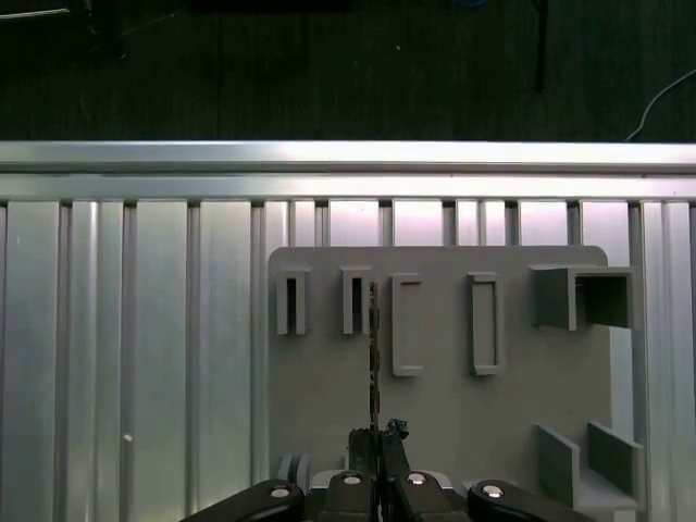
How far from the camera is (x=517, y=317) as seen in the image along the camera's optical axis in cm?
26.0

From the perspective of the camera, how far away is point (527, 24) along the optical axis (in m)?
1.15

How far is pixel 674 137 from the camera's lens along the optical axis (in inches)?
45.77

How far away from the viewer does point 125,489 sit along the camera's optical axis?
0.850ft

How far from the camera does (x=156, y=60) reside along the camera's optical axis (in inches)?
43.11

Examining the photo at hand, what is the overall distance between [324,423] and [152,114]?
3.520 feet

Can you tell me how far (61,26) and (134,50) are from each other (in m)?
0.19

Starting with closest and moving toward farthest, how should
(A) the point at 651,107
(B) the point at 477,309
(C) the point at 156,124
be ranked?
(B) the point at 477,309 → (C) the point at 156,124 → (A) the point at 651,107

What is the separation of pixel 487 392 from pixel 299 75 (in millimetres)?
1042

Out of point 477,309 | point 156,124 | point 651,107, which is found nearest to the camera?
point 477,309

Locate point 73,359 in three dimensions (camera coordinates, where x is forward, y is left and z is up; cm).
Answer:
(26.0, 16.6, -5.6)

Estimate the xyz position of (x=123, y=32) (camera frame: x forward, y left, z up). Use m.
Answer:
(1.096, 0.573, 0.604)

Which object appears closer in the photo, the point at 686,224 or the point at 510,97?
the point at 686,224

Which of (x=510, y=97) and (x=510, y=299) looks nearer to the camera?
(x=510, y=299)

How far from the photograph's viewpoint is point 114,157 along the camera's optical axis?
263 mm

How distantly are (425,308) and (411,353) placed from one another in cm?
2.9

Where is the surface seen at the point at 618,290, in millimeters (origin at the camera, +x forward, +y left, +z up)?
(233, -148, -13)

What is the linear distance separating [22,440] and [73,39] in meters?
1.19

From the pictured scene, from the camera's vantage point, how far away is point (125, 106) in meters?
1.09

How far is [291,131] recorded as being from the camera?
1100mm

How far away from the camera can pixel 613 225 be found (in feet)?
0.89

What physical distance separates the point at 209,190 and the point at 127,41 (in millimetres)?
1095

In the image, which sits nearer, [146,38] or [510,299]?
[510,299]
